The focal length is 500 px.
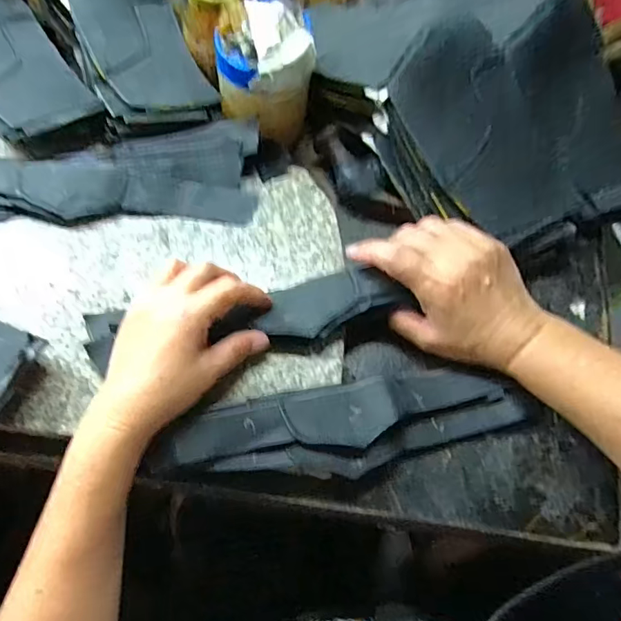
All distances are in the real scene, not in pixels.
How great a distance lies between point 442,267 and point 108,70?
0.321 meters

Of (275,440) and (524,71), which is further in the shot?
(524,71)

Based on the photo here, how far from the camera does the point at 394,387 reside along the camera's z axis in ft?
1.228

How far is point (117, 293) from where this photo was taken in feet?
1.265

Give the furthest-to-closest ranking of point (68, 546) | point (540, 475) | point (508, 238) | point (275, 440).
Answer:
point (508, 238) > point (540, 475) > point (275, 440) > point (68, 546)

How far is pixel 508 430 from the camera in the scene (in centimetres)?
38.4

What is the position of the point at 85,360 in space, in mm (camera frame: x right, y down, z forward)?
(-173, 40, 355)

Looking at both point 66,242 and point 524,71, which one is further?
point 524,71

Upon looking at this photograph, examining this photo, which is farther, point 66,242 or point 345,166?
point 345,166

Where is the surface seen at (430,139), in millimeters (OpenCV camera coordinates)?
(83, -120, 419)

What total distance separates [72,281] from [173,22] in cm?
25.3

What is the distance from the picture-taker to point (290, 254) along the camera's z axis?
418 mm

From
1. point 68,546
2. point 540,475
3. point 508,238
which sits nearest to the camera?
point 68,546

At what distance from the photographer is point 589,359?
1.169 ft

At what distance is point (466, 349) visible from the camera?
0.383 meters

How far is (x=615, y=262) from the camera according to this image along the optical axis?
1.251m

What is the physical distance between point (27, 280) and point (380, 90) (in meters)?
0.310

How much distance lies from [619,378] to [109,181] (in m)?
0.391

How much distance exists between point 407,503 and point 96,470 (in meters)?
0.215

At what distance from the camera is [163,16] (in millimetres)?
473

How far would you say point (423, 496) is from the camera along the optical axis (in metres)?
0.356

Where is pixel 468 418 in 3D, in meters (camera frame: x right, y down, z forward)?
(0.110, 0.084, 0.380)

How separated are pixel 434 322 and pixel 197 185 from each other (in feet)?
0.721
